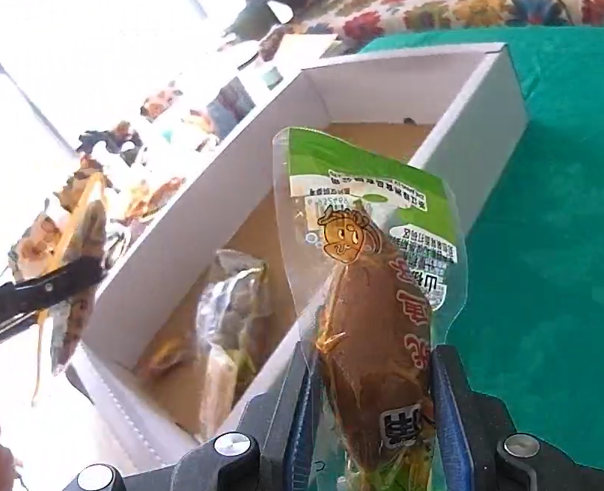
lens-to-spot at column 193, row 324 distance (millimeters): 518
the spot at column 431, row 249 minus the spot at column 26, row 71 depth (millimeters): -2382
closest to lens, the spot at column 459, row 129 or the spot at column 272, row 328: spot at column 459, row 129
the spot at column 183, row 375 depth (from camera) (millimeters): 468
